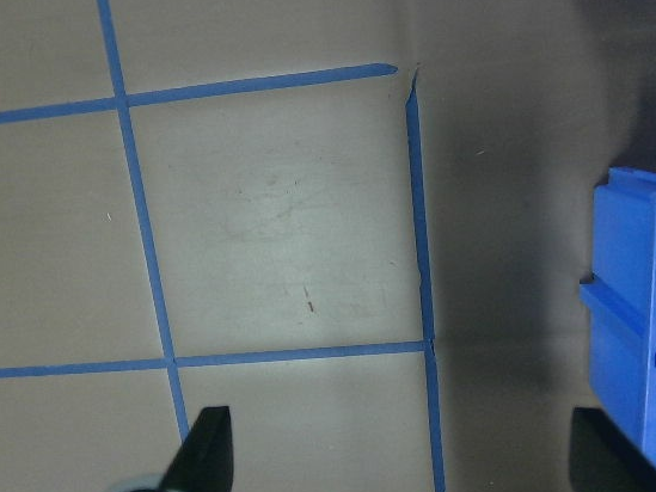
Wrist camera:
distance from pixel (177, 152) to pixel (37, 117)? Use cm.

around 12.3 centimeters

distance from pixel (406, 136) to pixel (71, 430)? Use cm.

around 42.6 centimeters

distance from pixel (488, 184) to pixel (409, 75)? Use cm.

around 10.7 centimeters

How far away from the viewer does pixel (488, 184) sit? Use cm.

around 44.1 centimeters

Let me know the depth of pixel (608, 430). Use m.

around 0.124 meters

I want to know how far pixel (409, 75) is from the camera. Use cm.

around 42.9 centimeters

